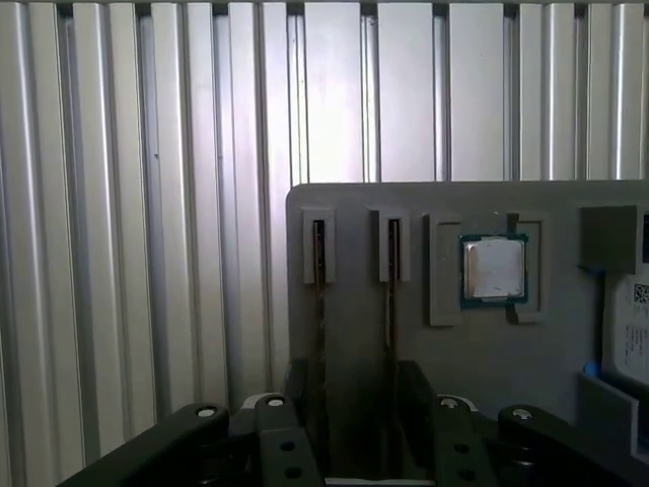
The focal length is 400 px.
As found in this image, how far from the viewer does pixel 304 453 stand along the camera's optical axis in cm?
8.7

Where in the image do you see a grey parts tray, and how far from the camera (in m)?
(355,208), 0.210 m

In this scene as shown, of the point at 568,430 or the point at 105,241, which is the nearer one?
the point at 568,430

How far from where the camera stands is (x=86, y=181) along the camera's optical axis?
0.213 meters

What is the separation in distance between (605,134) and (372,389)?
19.4cm

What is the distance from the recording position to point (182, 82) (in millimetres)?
212

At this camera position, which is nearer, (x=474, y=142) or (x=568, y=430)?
(x=568, y=430)

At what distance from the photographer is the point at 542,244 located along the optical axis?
0.207m

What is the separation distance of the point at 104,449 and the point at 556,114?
1.031 feet

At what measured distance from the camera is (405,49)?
21.6 cm

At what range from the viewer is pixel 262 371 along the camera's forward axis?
0.223 m

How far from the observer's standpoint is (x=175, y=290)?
0.218m

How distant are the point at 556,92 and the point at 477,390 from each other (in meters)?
0.171

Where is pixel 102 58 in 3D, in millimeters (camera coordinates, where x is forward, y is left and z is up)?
(210, 118, 101)

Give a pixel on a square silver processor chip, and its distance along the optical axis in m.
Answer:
[496, 268], 0.205 m

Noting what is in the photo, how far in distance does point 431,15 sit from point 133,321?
0.763ft

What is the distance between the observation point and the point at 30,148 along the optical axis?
0.691 feet

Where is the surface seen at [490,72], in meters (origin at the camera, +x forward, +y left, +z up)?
(0.219, -0.091, 0.097)
